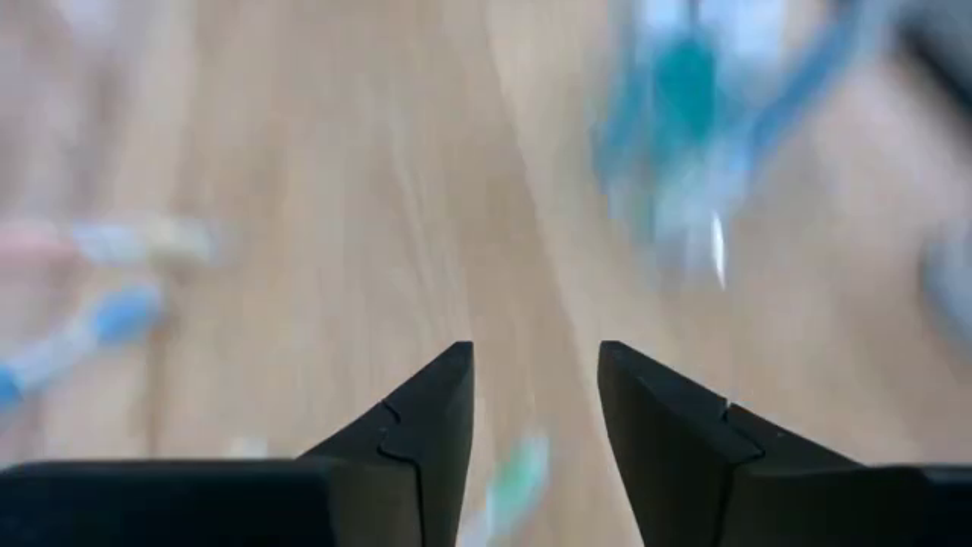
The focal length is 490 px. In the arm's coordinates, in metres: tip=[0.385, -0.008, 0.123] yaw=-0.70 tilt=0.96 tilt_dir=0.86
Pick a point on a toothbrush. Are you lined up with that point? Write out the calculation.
Toothbrush: at (514, 493)
Spot straight below the gripper: (506, 477)
Offset right in the picture ≈ 0.002 m
Offset up in the picture ≈ -0.006 m
Picture right, in the arm's axes = (cos(yaw), sin(yaw)) = (cos(-0.70), sin(-0.70)) = (0.765, -0.644)
Picture up, in the arm's axes = (-sin(yaw), cos(yaw)) = (0.644, 0.765)
Move = offset right × picture right + offset up × picture up = 0.002 × (0.765, -0.644) + (-0.006) × (0.644, 0.765) = (-0.002, -0.006) m
New position = tip + move = (0.385, -0.008) + (-0.002, -0.006) = (0.383, -0.014) m
Length of the move = √((-0.002)² + (-0.006)²) = 0.006 m
Lined up (within 0.02 m)? 0.006 < 0.02, so yes
